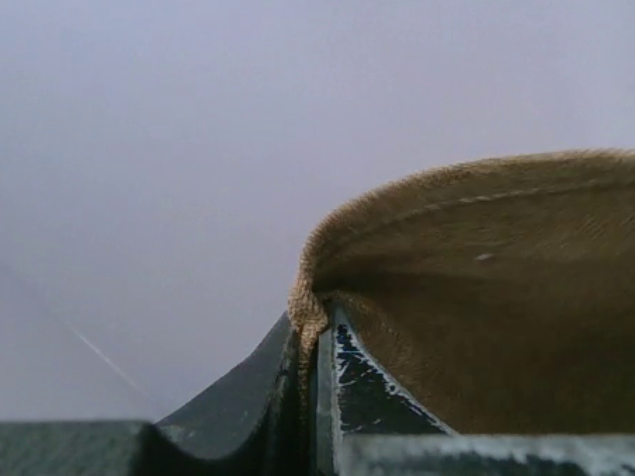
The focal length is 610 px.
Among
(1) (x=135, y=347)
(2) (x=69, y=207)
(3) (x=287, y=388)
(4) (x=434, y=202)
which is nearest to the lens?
(3) (x=287, y=388)

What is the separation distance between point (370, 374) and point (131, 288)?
2.334ft

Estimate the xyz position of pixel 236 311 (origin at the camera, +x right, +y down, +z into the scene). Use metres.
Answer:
(-0.107, 0.097, 0.818)

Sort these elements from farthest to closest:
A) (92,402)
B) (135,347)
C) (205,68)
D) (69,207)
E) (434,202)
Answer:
(135,347) > (92,402) > (69,207) > (205,68) > (434,202)

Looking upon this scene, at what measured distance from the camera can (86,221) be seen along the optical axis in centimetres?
70.3

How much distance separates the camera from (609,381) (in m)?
0.17

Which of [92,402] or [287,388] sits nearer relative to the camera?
[287,388]

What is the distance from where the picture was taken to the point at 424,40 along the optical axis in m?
0.65

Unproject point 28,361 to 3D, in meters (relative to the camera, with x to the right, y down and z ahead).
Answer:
(-0.312, 0.134, 0.675)

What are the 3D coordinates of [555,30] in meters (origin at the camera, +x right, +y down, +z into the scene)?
(0.273, -0.238, 0.667)

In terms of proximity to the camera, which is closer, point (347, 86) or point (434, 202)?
point (434, 202)

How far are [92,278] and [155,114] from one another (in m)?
0.23

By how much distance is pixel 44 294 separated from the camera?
2.458ft

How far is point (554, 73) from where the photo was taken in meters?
0.70

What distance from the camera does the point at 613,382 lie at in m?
0.17

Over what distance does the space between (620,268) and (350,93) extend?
55.2 cm

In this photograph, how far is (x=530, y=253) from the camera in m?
0.14

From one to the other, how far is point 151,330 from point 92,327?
0.07 meters

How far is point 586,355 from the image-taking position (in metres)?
0.17

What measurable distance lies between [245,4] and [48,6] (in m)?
0.18

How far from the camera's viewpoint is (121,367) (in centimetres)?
83.9

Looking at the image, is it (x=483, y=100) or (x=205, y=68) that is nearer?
(x=205, y=68)

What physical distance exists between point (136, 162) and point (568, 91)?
51.6cm
